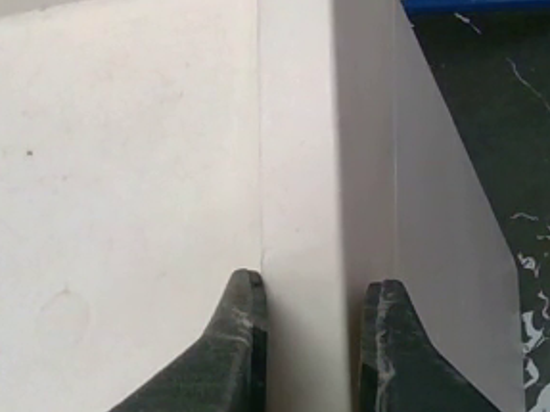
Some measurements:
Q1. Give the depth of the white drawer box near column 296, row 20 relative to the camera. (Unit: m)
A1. 0.143

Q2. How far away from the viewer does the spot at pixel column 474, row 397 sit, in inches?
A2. 3.5

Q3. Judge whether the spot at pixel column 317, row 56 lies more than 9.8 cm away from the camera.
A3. yes

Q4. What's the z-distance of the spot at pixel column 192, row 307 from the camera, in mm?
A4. 173

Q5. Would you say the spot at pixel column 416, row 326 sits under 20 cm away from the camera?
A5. yes

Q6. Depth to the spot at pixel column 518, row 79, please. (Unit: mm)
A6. 422

